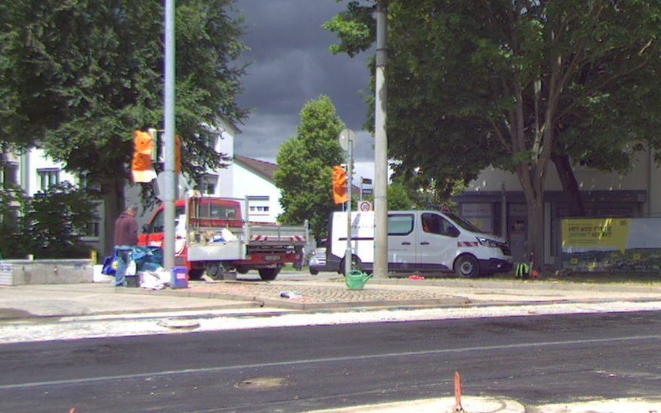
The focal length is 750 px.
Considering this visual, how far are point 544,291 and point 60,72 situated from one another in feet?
82.4

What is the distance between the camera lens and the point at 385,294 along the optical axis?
511 inches

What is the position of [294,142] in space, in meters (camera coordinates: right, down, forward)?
(-2.31, -4.12, 52.42)

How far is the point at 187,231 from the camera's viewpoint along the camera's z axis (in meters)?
22.0

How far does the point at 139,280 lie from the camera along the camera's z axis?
14.8 meters

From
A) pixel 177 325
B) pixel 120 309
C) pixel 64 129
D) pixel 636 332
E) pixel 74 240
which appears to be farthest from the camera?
pixel 74 240

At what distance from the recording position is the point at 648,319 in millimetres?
10355

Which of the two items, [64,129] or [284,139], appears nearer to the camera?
[64,129]

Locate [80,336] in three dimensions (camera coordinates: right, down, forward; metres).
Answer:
(-2.86, 1.46, 9.31)

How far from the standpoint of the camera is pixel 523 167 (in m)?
19.5

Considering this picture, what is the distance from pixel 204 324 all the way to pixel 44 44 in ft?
99.1

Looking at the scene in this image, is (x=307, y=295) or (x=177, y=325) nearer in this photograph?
(x=177, y=325)

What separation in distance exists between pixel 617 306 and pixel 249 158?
173 feet

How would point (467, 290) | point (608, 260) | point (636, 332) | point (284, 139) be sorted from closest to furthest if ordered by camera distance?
1. point (636, 332)
2. point (467, 290)
3. point (608, 260)
4. point (284, 139)

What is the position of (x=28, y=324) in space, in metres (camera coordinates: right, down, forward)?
(-3.88, 1.49, 10.53)

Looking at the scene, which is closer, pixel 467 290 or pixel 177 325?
pixel 177 325

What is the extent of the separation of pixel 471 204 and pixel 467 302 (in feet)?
78.5

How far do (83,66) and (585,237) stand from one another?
72.1 ft

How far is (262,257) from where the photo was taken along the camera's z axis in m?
21.2

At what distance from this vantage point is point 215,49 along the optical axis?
3960 cm

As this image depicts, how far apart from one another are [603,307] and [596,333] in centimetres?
269

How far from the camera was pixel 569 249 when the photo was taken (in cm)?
2518

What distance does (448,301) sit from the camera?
12.6 m
